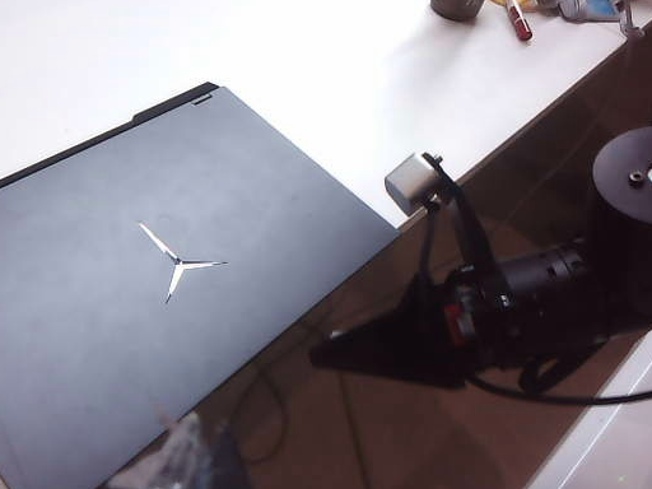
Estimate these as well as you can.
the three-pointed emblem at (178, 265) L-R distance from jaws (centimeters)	left 6.1
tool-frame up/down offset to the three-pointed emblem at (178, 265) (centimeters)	down 18.5
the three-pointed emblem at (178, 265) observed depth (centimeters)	46.6
